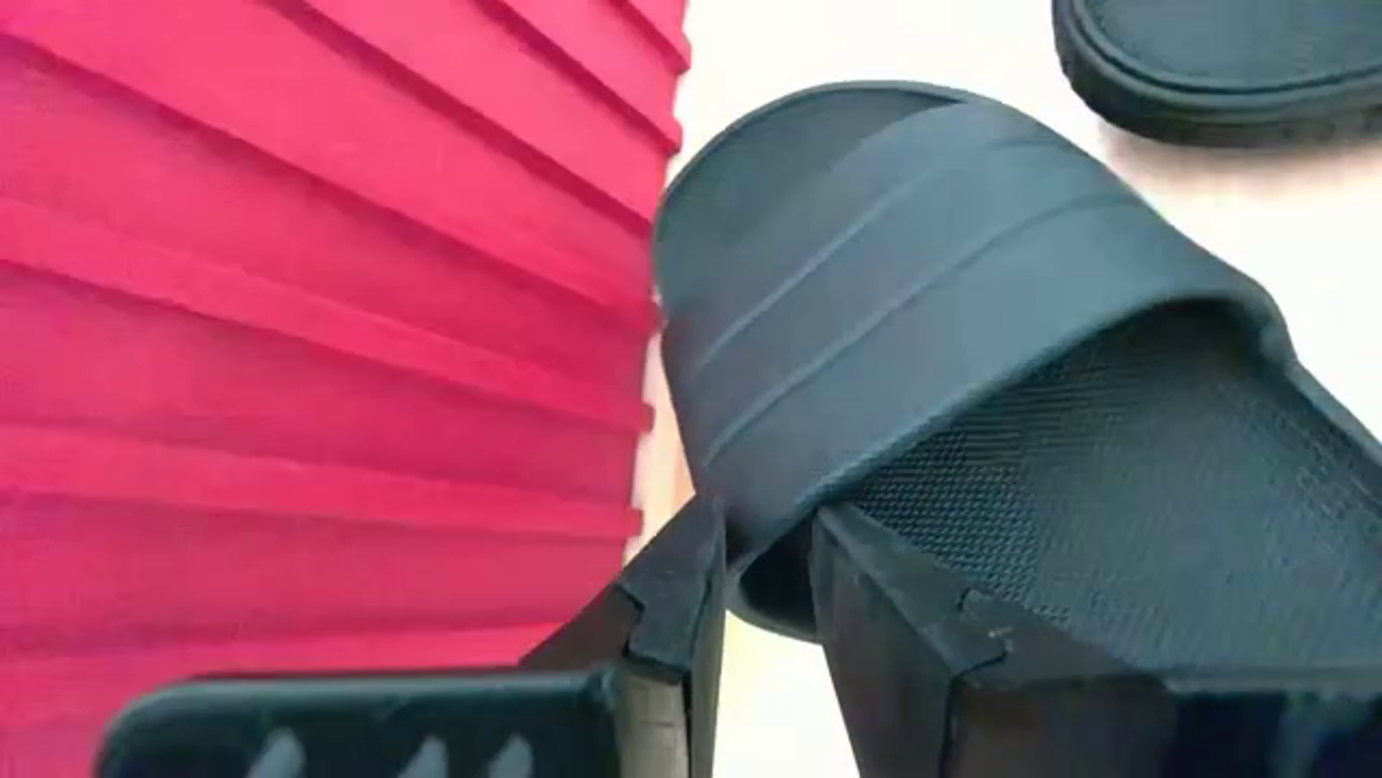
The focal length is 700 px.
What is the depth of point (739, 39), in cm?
23.4
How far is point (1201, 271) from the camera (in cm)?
10.4
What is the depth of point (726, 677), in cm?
18.6
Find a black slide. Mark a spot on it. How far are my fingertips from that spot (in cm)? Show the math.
Where the fingertips would meet: pixel (761, 518), depth ≈ 11.0 cm
Black slide: pixel (977, 364), depth ≈ 9.8 cm
Forward = object depth - fingertip depth = 9.8 - 11.0 = -1.2 cm
Right of the fingertips ≈ 2.9 cm
Down from the fingertips ≈ -2.4 cm
Total distance = sqrt(forward^2 + right^2 + down^2) = sqrt((-1.2)^2 + 2.9^2 + (-2.4)^2) = 4.0 cm
